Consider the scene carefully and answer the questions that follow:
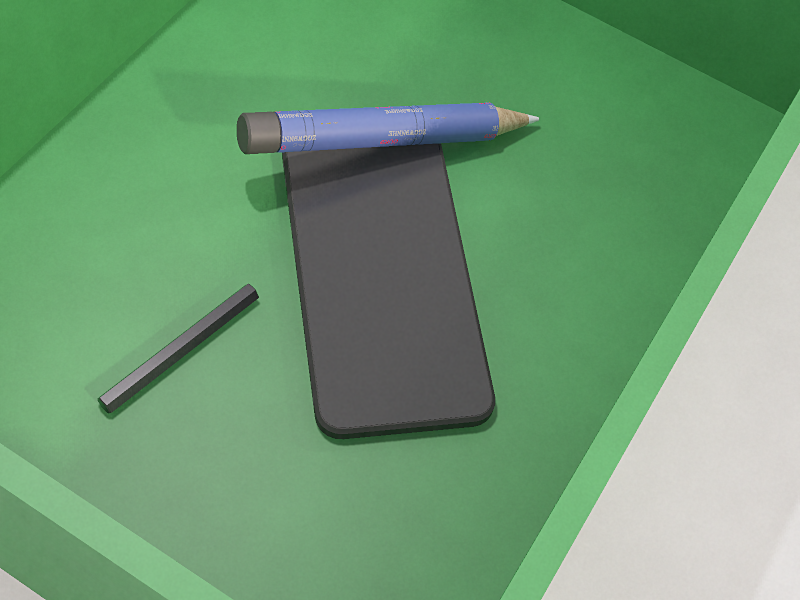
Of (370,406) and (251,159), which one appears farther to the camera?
(251,159)

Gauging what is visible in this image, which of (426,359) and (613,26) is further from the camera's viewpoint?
(613,26)

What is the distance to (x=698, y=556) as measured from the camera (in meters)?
0.463

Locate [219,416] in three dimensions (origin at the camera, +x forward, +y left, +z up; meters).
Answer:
(0.469, 0.073, -0.047)

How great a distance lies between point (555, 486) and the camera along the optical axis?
18.46 inches

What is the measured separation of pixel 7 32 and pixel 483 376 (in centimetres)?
23.8

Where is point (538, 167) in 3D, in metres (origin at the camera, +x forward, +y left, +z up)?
(0.553, -0.066, 0.063)

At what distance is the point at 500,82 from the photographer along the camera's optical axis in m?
0.579

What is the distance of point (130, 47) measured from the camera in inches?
21.99

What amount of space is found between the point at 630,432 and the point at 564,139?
24.2 centimetres

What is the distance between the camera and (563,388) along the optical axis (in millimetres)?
493

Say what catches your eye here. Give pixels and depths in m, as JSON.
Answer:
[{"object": "phone", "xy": [385, 292], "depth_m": 0.498}]

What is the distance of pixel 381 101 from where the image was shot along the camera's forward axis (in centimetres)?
56.4

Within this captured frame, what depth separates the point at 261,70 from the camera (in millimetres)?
567

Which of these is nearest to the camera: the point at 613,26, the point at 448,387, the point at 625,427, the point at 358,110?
the point at 625,427

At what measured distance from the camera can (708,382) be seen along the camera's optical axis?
0.505 m

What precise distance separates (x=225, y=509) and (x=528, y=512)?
0.119 metres

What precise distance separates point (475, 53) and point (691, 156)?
119 mm
